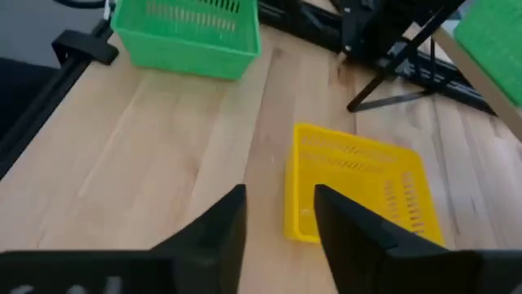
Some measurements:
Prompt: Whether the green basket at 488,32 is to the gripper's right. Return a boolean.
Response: true

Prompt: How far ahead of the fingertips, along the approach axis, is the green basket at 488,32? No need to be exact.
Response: 15 centimetres

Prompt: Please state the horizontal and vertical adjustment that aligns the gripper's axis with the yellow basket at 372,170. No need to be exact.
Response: right: 12 centimetres; down: 8 centimetres

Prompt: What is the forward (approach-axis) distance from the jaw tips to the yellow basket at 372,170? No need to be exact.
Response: 19 centimetres

